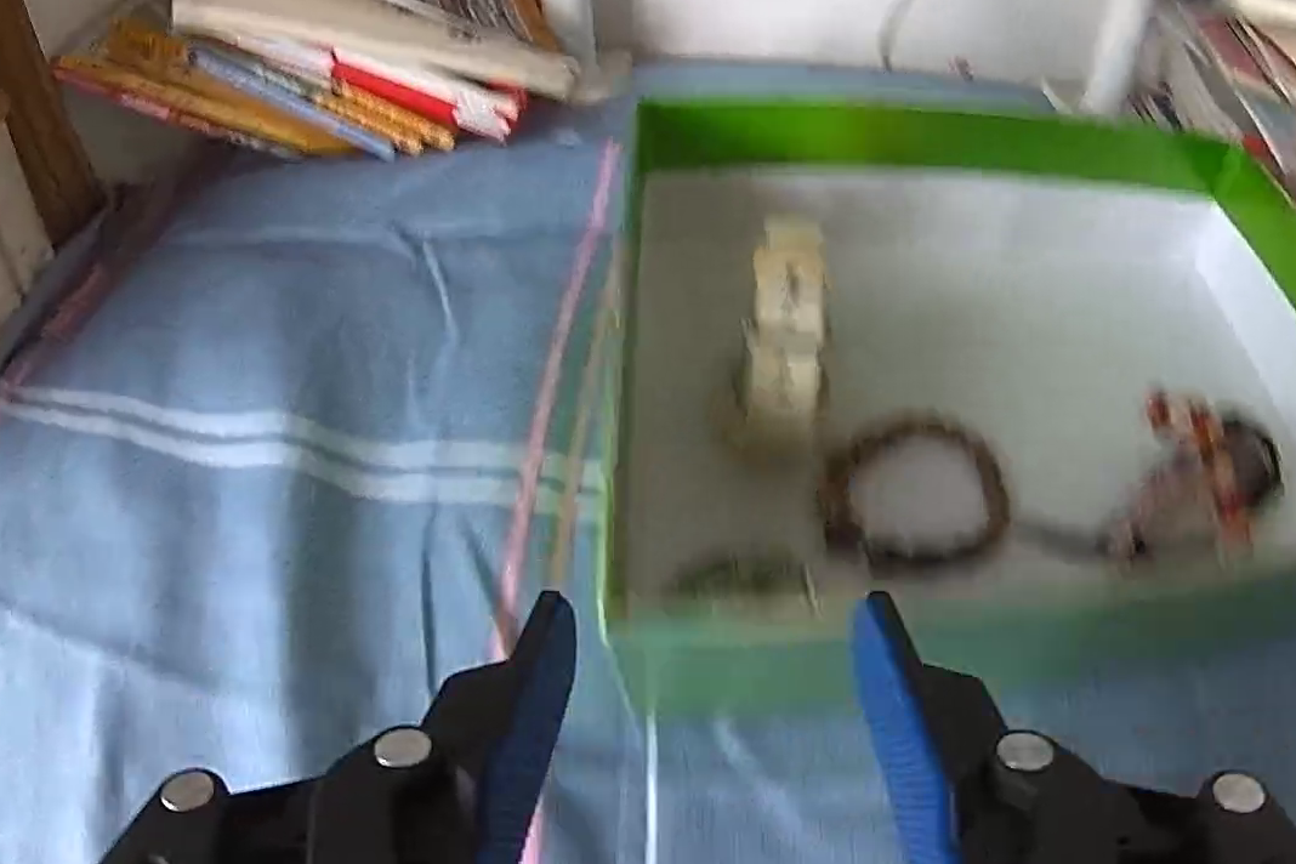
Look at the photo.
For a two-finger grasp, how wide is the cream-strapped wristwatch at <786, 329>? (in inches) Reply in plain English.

To fit around the cream-strapped wristwatch at <786, 329>, the fingers should spread 0.9 inches.

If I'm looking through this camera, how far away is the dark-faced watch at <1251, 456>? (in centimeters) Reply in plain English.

From where the picture was taken, the dark-faced watch at <1251, 456> is about 20.6 centimeters away.

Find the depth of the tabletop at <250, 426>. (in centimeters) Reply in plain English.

The range from the camera to the tabletop at <250, 426> is 25.4 centimeters.

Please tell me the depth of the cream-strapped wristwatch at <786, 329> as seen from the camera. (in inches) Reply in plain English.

Looking through the camera, the cream-strapped wristwatch at <786, 329> is about 8.1 inches away.

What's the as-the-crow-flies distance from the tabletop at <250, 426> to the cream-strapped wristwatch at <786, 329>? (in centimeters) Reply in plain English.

As the crow flies, the tabletop at <250, 426> to the cream-strapped wristwatch at <786, 329> is 20.9 centimeters.

